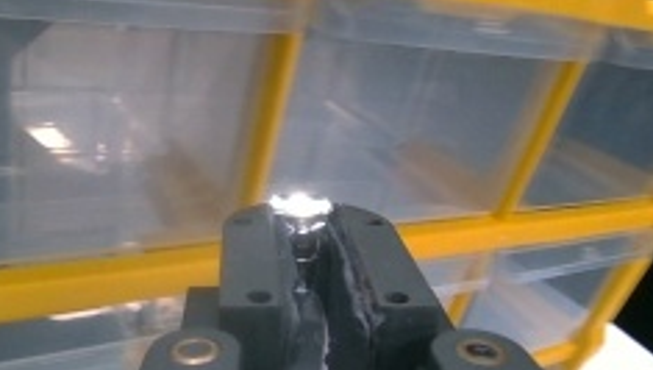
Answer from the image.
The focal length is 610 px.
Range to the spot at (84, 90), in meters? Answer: 0.150 meters
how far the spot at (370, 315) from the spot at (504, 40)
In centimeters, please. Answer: 14.7 centimeters
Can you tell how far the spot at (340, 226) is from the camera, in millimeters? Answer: 106 millimeters
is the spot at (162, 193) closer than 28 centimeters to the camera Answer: yes
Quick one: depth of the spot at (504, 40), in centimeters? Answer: 20.4 centimeters
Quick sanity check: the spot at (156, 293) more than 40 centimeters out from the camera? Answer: no
